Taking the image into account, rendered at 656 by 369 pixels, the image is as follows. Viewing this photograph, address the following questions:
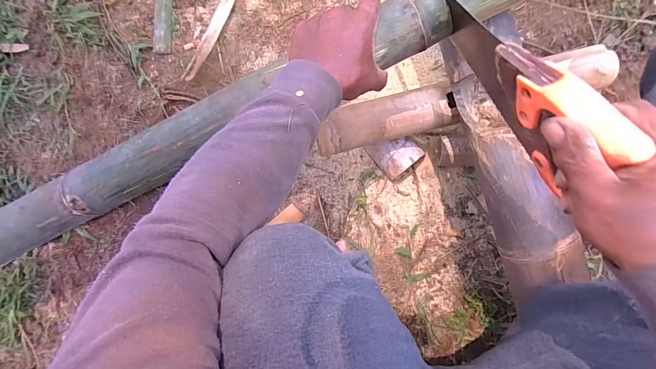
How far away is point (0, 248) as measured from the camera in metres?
0.478

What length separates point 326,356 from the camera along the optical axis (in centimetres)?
20.1

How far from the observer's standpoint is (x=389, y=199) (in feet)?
1.960

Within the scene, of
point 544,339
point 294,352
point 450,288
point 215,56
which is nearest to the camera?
point 294,352

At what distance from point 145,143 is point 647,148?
0.484m

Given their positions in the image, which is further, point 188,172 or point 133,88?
point 133,88

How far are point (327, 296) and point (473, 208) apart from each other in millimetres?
445

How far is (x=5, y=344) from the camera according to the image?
686 millimetres

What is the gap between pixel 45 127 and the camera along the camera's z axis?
0.691 m

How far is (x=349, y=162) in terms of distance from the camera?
610 mm

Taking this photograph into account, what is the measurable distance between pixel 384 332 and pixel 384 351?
12 millimetres

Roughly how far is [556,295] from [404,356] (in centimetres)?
25.5

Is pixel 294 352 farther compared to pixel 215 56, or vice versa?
pixel 215 56

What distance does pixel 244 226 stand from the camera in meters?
0.260

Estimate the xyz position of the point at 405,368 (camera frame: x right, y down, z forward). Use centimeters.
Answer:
(6.2, 14.8, 27.0)

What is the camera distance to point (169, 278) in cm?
20.4

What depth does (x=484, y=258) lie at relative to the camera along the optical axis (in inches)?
22.41

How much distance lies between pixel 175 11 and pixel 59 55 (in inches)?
10.54

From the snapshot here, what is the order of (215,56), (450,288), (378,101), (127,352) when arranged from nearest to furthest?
(127,352), (378,101), (450,288), (215,56)

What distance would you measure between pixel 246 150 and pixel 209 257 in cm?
9.3

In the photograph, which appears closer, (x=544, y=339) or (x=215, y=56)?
(x=544, y=339)

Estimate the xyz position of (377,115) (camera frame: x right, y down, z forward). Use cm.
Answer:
(7.5, -10.5, 49.3)

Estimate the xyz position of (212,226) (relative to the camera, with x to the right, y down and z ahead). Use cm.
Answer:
(-8.5, 3.1, 24.2)
